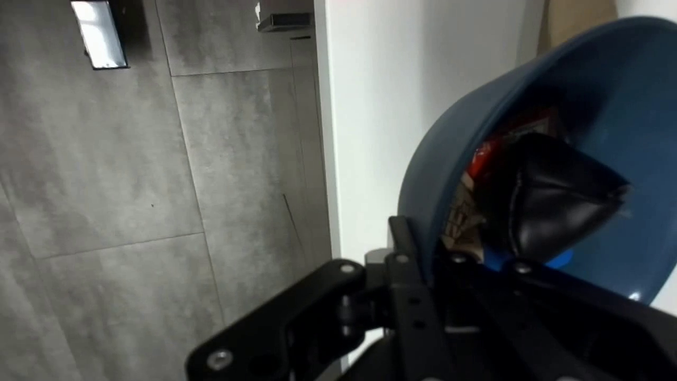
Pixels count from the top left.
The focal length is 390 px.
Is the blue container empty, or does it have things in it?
It has things in it.
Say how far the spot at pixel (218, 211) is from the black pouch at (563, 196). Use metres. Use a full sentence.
The segment joining the spot at pixel (218, 211) and the black pouch at (563, 196) has a length of 1.138 m.
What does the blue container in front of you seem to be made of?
It seems to be made of smooth plastic.
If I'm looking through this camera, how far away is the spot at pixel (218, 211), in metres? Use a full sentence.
From the lens, the spot at pixel (218, 211) is about 1.197 m away.
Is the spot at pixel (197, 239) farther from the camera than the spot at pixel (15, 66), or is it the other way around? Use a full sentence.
Of the two, the spot at pixel (197, 239) and the spot at pixel (15, 66), the farther is the spot at pixel (197, 239).
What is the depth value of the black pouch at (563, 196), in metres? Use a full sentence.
From the viewpoint of this photo, the black pouch at (563, 196) is 0.164 m away.
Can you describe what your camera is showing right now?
A dark blue container holding a shiny black item and some red and brown bits stands on a white surface, with my black gripper at the bottom of the view. To the left is a floor of large grey tiles, with a bright, shiny rectangular object near the top.
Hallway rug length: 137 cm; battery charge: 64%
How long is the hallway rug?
The hallway rug is 137 cm long.
